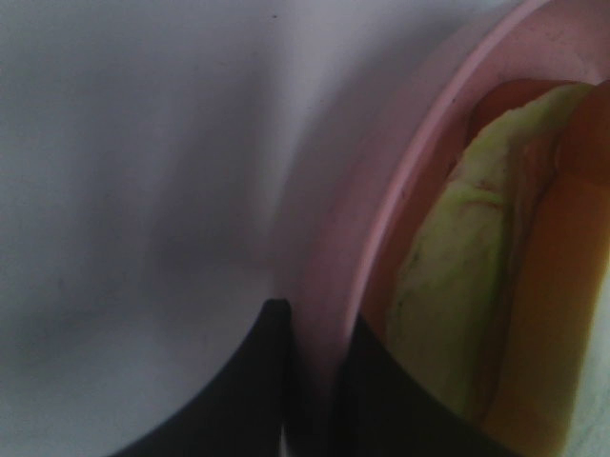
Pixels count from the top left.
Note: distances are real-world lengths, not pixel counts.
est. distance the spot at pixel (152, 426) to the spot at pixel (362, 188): 10 cm
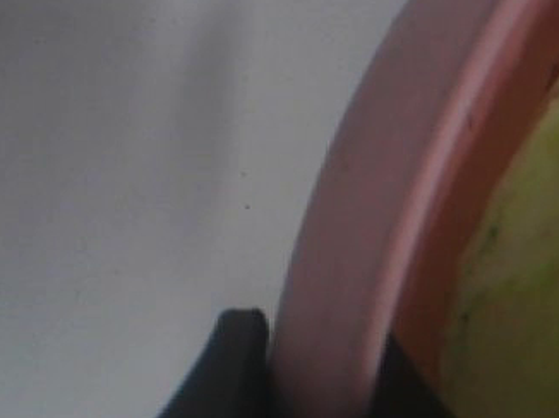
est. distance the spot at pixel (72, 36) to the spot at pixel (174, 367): 10 cm
